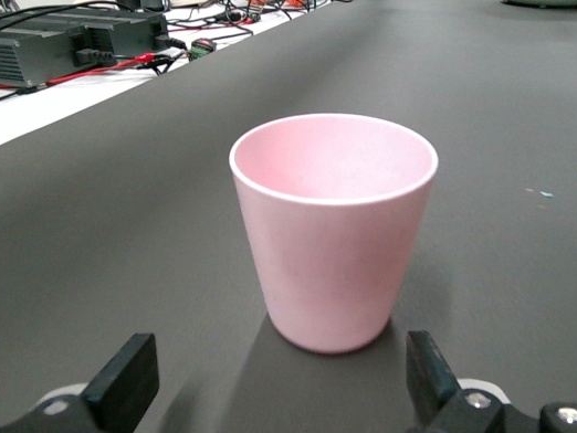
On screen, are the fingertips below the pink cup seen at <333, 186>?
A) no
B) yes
B) yes
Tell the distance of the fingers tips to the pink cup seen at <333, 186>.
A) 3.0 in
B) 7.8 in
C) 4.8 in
A) 3.0 in
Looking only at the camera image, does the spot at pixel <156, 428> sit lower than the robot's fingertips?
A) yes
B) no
A) yes
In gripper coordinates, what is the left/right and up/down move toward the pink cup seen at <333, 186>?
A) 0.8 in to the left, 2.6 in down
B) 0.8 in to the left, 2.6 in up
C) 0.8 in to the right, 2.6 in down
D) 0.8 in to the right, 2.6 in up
D) 0.8 in to the right, 2.6 in up
